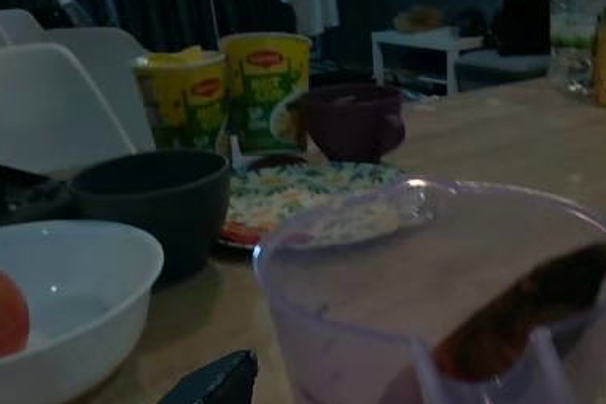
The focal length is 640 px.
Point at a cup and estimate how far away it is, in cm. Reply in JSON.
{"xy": [353, 120], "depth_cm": 53.6}
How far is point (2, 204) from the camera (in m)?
0.422
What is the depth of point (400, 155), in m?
0.620
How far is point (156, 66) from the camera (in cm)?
51.6
